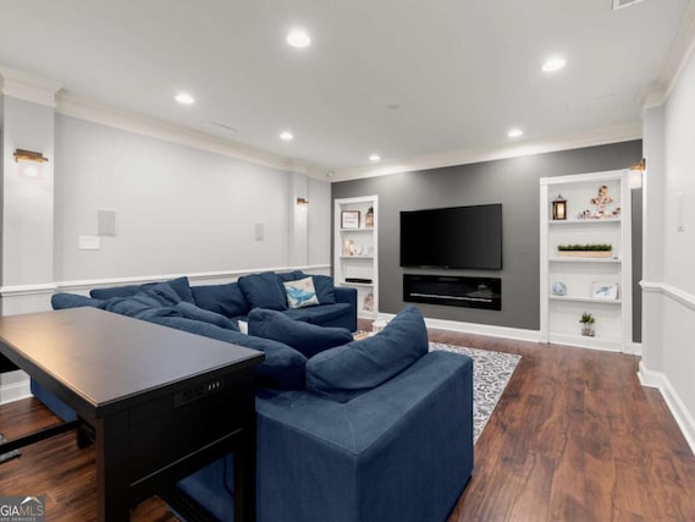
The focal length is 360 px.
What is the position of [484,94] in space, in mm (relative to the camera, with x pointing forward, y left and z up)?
(3307, -1274, 1543)

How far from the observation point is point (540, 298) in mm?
4649

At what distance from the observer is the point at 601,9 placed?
213 cm

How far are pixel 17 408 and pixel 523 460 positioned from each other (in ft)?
12.4

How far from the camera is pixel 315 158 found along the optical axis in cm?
573

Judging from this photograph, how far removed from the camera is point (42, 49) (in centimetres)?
271

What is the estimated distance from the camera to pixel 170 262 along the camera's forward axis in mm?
4342

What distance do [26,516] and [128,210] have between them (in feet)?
9.70

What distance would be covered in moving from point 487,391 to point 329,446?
2458 mm

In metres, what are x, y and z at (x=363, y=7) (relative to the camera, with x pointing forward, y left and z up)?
(2.17, -0.10, 1.52)

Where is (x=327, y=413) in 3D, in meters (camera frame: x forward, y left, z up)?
(1.23, 0.07, -0.52)

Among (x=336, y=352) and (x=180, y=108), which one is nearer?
(x=336, y=352)

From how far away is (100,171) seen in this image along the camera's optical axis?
375cm

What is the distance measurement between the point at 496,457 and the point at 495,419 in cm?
51

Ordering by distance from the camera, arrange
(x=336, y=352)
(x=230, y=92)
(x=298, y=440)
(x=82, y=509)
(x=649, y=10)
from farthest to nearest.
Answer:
(x=230, y=92)
(x=649, y=10)
(x=82, y=509)
(x=336, y=352)
(x=298, y=440)

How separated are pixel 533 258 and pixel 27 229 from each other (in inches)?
213

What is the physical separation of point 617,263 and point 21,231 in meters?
6.14

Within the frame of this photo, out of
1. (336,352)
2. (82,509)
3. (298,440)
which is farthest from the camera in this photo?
(82,509)

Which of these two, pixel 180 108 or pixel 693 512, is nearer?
pixel 693 512

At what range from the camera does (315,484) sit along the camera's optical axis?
111cm

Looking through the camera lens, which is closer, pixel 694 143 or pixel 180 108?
pixel 694 143

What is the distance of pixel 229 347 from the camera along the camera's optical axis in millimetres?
1371

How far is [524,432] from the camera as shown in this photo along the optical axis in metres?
2.44
